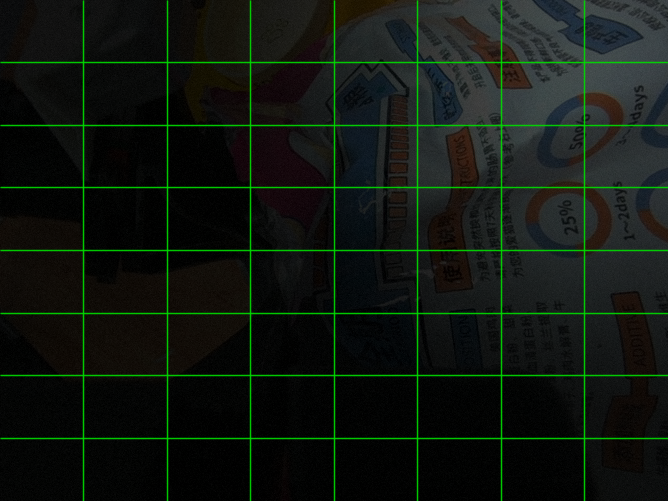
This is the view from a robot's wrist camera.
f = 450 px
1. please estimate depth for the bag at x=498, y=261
Depth: 136 millimetres.
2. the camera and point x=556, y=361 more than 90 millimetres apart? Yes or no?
Yes
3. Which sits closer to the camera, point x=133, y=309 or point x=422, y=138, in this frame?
Closer: point x=422, y=138
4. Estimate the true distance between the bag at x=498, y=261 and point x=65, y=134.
150 millimetres or so.
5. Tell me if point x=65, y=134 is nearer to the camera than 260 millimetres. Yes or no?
Yes
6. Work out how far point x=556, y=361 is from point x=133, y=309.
Roughly 464 millimetres in a straight line.
